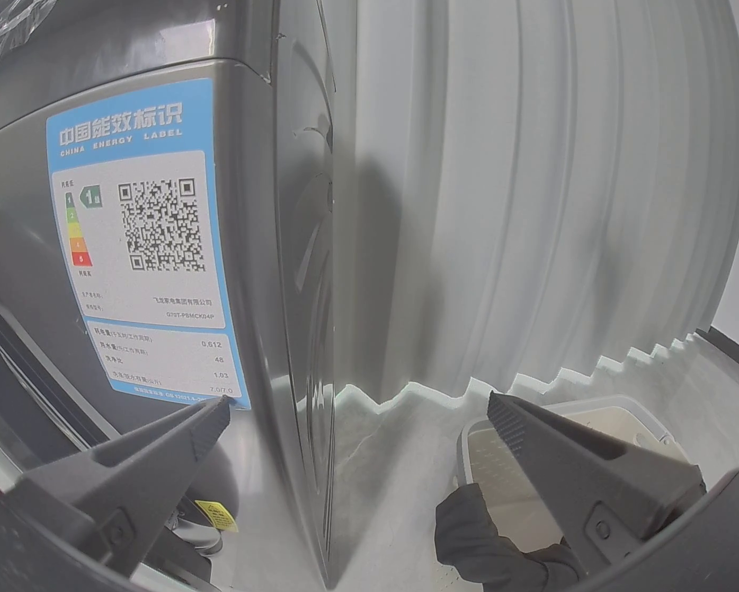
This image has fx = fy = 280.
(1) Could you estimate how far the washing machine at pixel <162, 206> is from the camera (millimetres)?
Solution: around 62 millimetres
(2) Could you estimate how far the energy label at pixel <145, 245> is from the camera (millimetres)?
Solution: around 66 millimetres
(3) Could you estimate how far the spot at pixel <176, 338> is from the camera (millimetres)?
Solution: around 81 millimetres
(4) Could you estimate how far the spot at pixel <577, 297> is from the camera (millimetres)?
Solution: around 758 millimetres
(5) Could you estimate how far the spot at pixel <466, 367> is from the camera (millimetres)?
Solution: around 809 millimetres
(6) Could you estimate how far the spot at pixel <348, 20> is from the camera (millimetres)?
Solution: around 425 millimetres
